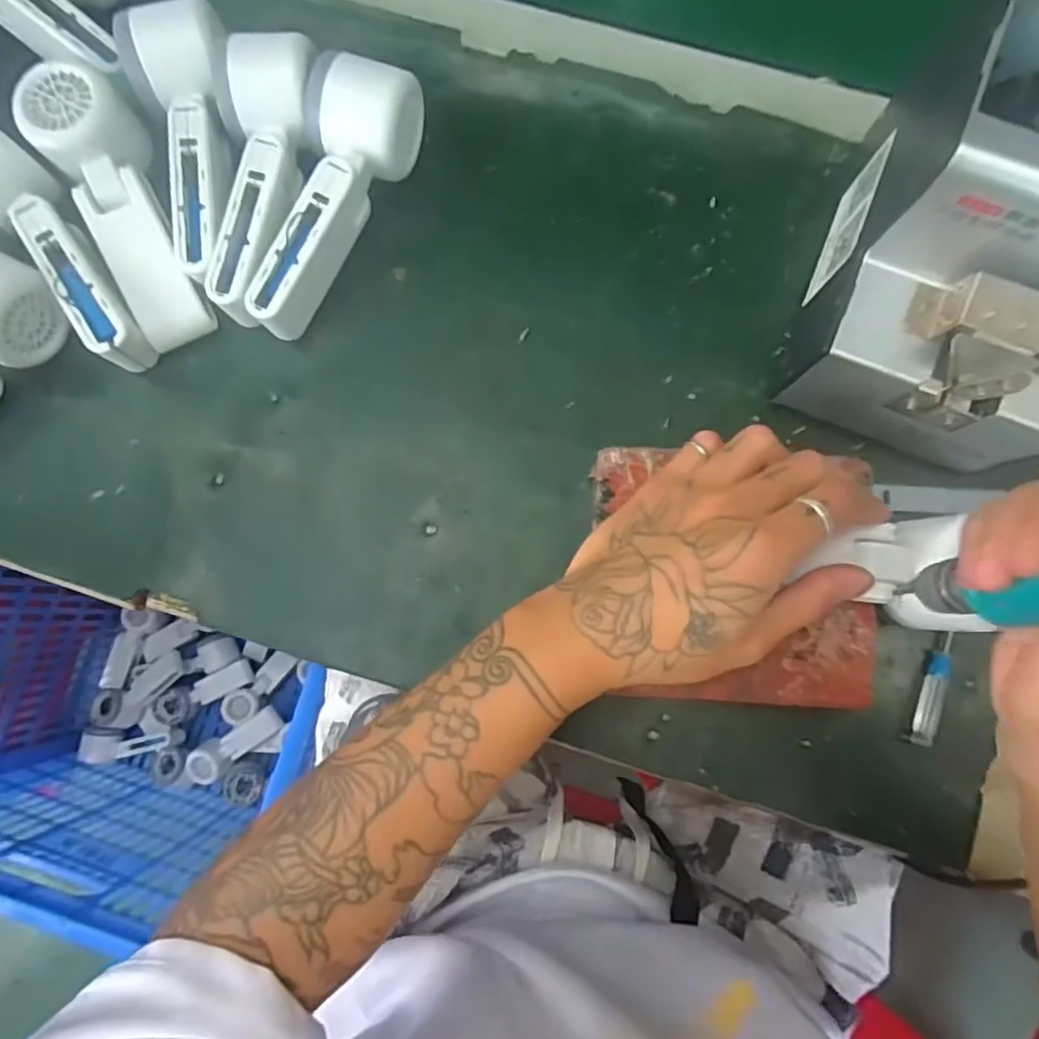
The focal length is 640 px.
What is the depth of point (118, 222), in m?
0.358
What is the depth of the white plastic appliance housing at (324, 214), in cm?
37.9
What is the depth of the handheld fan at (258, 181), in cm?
37.9
